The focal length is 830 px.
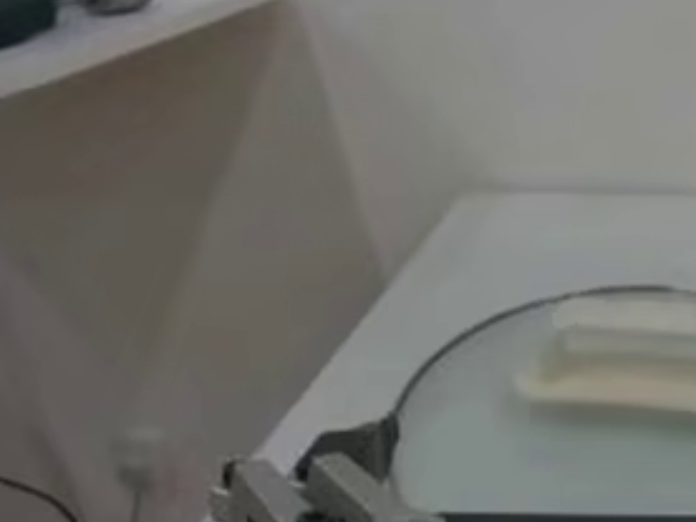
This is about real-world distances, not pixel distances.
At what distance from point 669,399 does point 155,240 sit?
695mm

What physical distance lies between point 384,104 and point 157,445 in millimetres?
580

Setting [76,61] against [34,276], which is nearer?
[76,61]

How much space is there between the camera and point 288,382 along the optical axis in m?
0.994

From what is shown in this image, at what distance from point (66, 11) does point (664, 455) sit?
1.849 feet

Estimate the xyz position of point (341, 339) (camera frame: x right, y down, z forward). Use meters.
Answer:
(-0.003, 0.085, 0.931)

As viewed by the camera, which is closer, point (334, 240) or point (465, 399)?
point (465, 399)

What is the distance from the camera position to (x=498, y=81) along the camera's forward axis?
732 mm

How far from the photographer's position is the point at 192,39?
850 mm

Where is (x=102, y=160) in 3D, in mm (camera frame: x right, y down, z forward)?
(-256, -109, 967)

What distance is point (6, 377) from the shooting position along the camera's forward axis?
1.200 m

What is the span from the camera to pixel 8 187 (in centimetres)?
104.3

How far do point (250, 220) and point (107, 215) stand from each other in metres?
0.182

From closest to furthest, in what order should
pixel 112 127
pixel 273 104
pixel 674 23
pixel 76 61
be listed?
1. pixel 76 61
2. pixel 674 23
3. pixel 273 104
4. pixel 112 127

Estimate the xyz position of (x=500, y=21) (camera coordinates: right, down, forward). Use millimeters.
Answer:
(132, -208, 709)

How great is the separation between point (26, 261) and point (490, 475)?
0.801 m

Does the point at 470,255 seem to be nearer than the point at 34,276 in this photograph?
Yes

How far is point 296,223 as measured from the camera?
89.4 centimetres

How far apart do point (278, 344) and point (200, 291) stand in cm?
10.6

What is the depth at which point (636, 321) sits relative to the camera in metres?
0.426

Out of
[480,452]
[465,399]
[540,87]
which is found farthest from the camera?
[540,87]

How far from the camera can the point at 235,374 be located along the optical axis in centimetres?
102.5

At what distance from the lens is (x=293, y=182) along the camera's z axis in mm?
874
